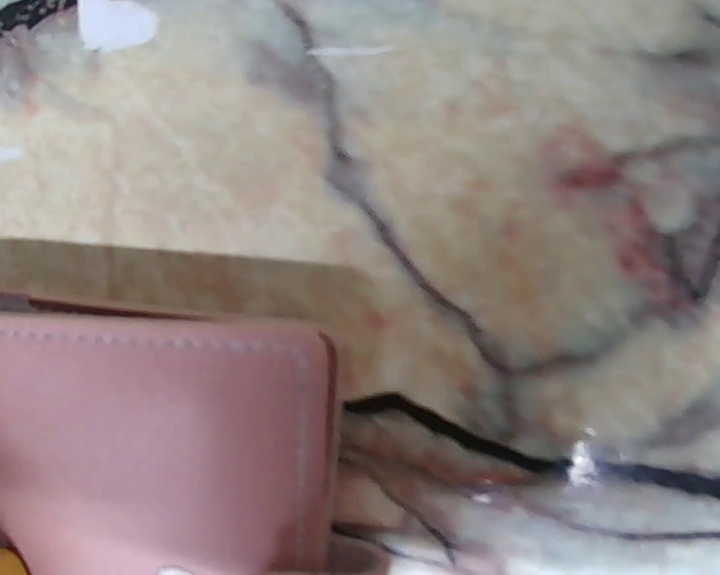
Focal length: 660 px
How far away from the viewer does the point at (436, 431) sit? Around 10.7 centimetres.
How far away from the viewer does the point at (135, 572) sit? Around 10.8 centimetres.
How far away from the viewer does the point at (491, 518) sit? Around 11.0 centimetres.
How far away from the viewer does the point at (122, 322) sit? Around 9.7 centimetres.
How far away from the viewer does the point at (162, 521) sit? Around 10.4 centimetres.
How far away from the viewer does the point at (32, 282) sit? Around 11.1 centimetres.
